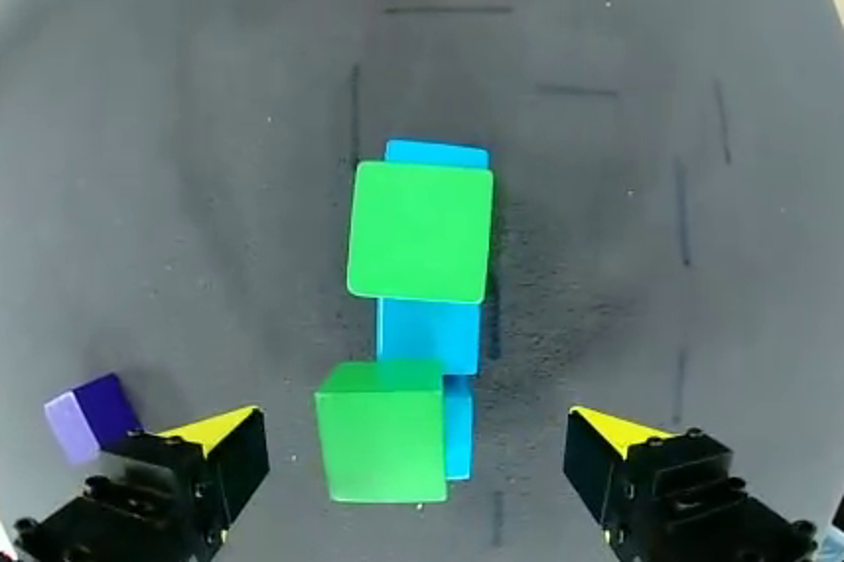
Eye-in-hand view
Loading items starting from the right side of the image, is the purple cube at pixel (87, 419) loaded before or after the green cube at pixel (421, 213)? -> after
To check whether a tray fits between them, you run a ruler from the purple cube at pixel (87, 419) toward the green cube at pixel (421, 213). Which way in the picture does it point, right or left? -> right
